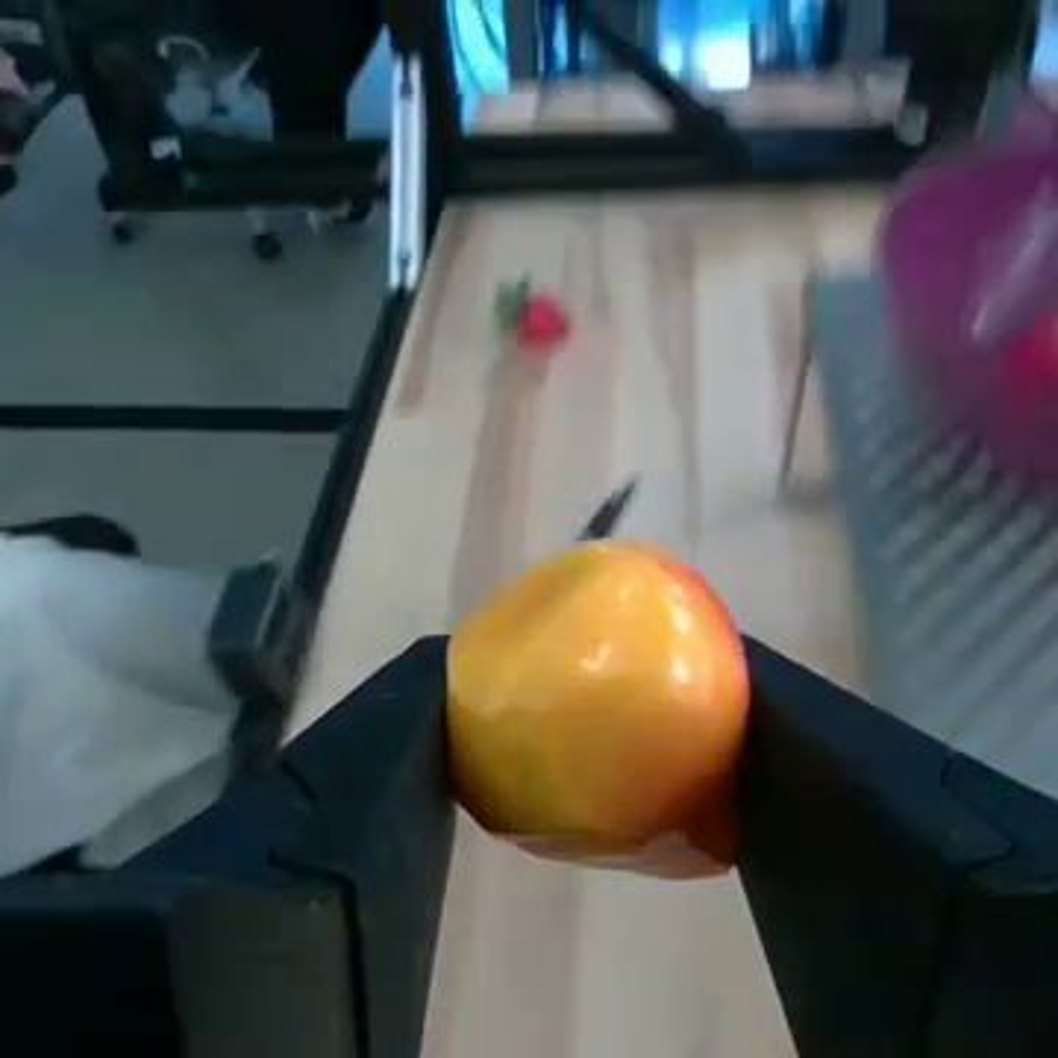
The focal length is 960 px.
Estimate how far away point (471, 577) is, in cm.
48.3
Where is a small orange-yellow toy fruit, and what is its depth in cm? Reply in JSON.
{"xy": [598, 695], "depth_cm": 8.5}
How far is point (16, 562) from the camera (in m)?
0.620
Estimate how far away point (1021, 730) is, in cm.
25.9
